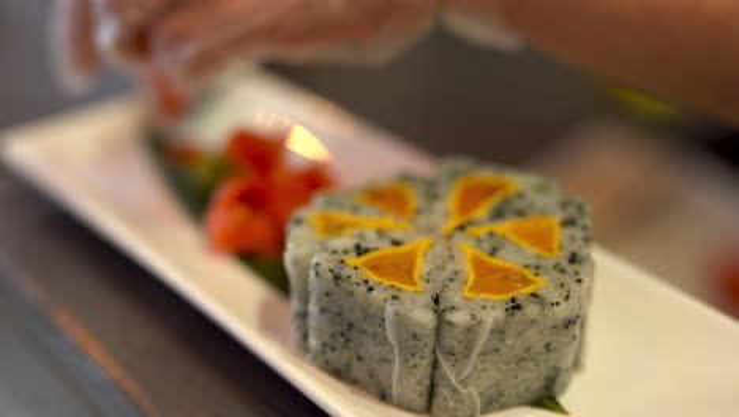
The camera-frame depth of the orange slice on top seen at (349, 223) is 347 mm.
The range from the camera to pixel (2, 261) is 410 mm.
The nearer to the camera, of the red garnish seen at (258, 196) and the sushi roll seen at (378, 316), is the sushi roll.
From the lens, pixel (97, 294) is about 392 mm away.
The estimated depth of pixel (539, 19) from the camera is 372 mm.
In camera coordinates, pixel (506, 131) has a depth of 496 mm.
